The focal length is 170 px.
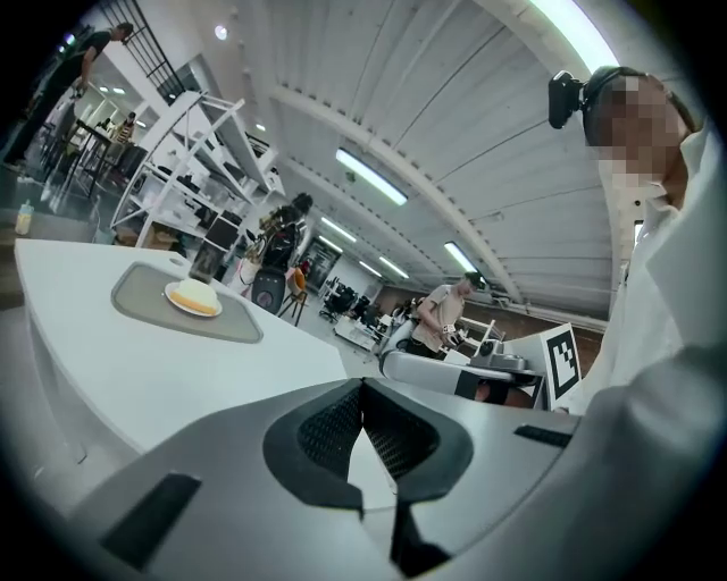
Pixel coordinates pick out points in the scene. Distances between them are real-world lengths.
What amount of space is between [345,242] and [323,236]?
2.311 feet

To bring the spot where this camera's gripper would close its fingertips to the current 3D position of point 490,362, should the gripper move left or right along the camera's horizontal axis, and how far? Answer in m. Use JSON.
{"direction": "right", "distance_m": 0.124}

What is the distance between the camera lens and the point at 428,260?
4.49 m

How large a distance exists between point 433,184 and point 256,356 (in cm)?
281.6

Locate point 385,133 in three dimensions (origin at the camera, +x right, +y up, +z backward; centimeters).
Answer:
(30.6, 206.0, -175.3)

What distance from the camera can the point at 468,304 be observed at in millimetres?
4258

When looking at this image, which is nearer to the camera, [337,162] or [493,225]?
[493,225]

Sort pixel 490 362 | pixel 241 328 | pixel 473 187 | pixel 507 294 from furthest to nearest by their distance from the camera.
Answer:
pixel 507 294, pixel 473 187, pixel 241 328, pixel 490 362

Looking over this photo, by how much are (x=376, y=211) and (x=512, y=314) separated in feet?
12.97

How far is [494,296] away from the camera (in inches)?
132.10

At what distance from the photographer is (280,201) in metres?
4.99

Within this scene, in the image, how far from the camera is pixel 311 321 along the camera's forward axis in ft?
12.81

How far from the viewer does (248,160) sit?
1.93 metres

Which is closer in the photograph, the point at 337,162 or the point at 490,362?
the point at 490,362

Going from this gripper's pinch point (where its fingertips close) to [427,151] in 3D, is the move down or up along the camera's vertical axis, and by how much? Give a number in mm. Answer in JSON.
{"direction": "up", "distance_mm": 1817}

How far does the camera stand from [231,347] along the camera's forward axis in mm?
322

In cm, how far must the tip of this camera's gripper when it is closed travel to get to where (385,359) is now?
3.6

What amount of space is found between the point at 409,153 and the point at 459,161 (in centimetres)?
67.6

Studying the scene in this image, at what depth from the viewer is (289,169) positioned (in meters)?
3.62

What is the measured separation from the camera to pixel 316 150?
273.8cm

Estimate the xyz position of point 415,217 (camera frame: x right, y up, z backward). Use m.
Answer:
(1.066, 1.496, -3.215)

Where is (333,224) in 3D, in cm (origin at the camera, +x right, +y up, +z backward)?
(-82.8, 195.7, -474.5)

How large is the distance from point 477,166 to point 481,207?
664mm

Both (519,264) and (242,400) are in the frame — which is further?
(519,264)

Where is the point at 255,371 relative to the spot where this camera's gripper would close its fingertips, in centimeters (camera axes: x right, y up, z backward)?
(-23.2, -11.5, -19.7)

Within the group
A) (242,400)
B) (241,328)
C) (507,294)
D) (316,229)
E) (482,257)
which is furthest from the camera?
(316,229)

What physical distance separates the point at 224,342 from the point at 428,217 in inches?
134.63
